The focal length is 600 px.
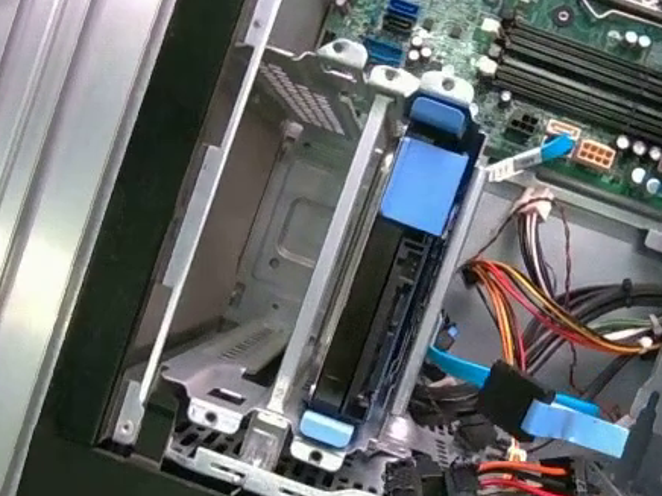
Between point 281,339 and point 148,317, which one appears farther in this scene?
point 281,339

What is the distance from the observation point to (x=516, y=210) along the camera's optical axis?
327 millimetres

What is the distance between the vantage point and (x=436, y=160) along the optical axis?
0.19 m

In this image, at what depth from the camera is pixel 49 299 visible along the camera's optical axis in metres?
0.38

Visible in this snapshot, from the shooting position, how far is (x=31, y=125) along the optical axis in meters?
0.38

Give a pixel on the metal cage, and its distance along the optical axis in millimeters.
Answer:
(295, 248), 356 millimeters

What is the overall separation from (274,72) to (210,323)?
0.446 ft

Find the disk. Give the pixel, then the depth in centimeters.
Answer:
(381, 298), 19.6 centimeters

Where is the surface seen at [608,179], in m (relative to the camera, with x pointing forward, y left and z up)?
(0.318, -0.153, 0.038)

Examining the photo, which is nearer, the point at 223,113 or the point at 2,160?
the point at 223,113

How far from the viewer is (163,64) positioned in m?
0.18

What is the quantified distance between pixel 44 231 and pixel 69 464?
0.22 metres

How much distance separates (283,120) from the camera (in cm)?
33.1

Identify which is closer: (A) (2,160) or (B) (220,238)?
(B) (220,238)

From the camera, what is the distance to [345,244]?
20.0 cm

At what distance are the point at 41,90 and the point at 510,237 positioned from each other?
0.951 ft

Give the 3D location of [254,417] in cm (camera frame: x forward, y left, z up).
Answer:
(19.9, 2.5, -5.6)

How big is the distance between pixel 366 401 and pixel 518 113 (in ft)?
0.65

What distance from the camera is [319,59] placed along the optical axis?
19.7 centimetres
